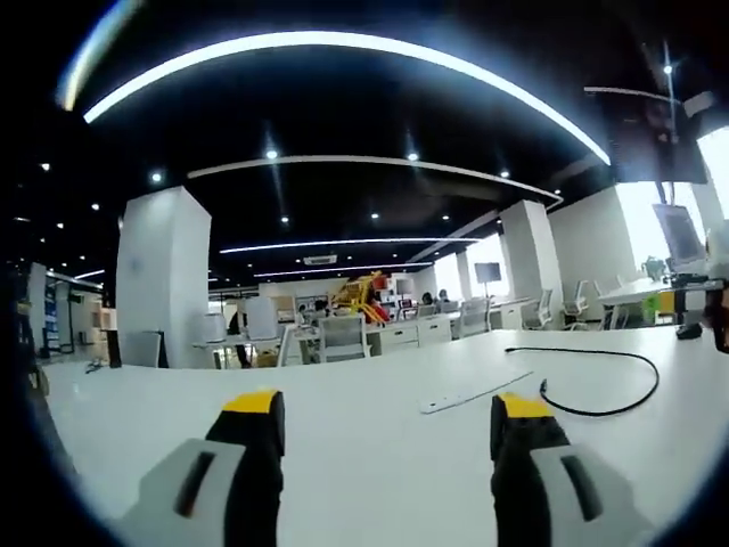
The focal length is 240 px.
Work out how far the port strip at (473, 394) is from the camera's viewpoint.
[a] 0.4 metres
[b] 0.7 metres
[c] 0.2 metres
a
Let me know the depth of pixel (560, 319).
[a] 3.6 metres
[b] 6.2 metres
a
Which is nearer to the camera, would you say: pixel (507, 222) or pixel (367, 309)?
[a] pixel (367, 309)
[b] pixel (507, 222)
a
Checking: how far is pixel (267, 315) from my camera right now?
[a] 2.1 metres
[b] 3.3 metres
a
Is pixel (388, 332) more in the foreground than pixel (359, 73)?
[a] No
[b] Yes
a
